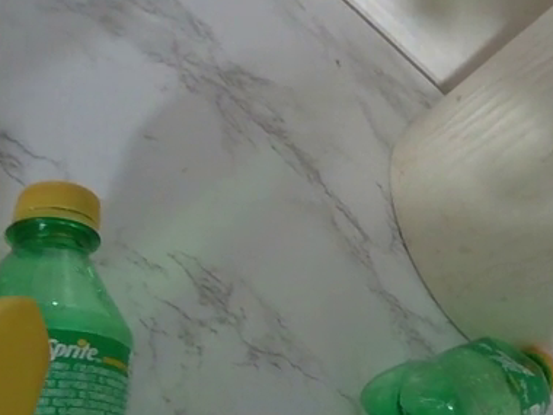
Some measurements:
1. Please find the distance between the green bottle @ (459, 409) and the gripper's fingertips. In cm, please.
20.8 cm
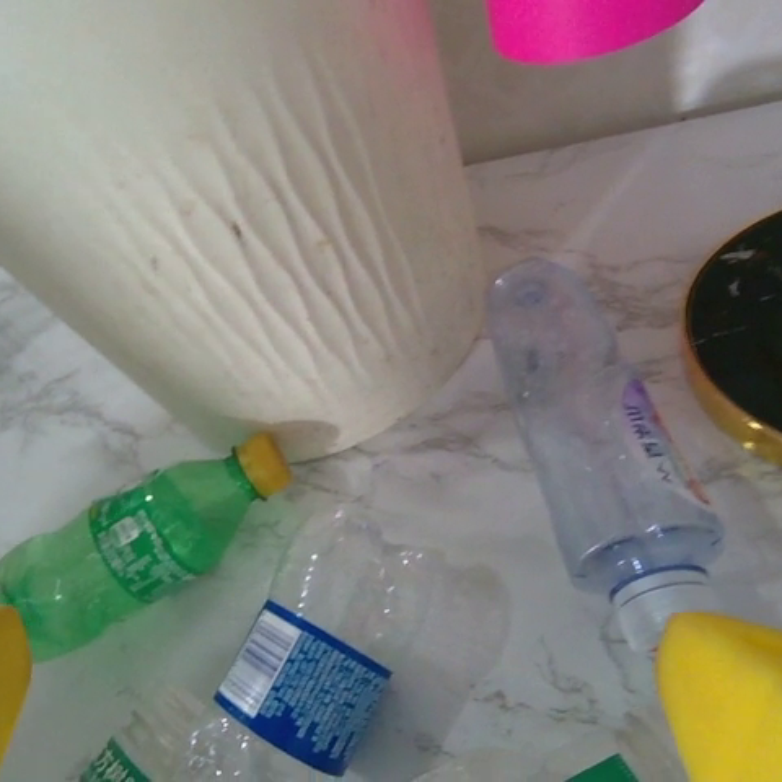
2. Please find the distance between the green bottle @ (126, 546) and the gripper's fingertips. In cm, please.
23.1 cm
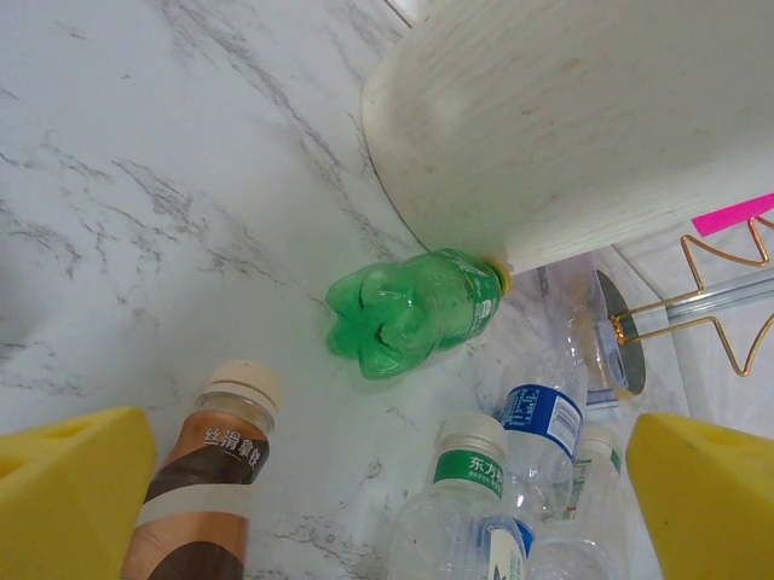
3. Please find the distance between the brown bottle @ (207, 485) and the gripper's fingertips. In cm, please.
9.4 cm
